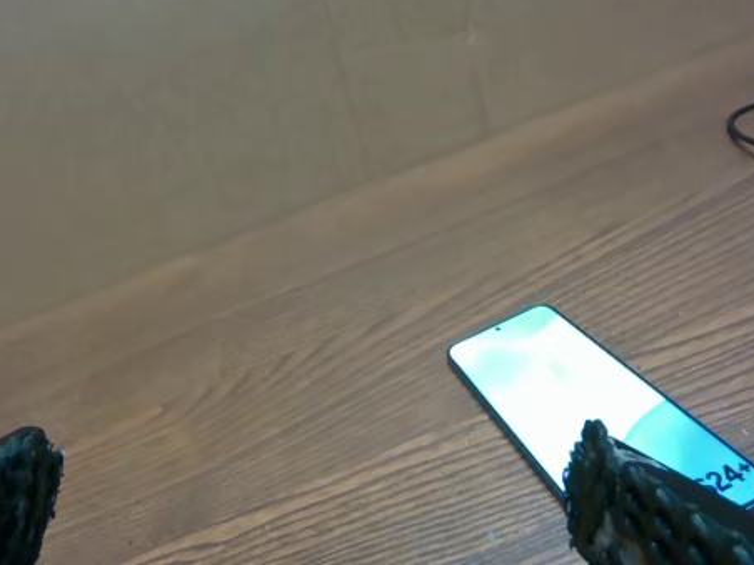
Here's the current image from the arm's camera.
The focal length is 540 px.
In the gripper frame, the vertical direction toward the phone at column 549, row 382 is down.
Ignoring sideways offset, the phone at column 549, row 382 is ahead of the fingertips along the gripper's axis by 17.0 centimetres.
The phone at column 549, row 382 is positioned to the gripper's right.
